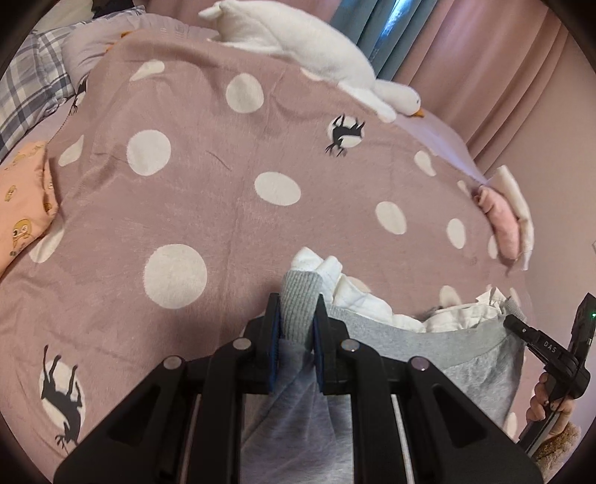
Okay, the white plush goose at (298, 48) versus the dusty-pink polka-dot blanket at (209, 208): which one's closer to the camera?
dusty-pink polka-dot blanket
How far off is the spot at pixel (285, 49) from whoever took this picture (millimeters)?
357
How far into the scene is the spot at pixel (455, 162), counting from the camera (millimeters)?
617
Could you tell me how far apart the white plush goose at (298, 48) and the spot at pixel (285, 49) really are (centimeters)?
2.8
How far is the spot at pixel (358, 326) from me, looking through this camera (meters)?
0.157
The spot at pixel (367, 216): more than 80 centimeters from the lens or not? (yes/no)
no
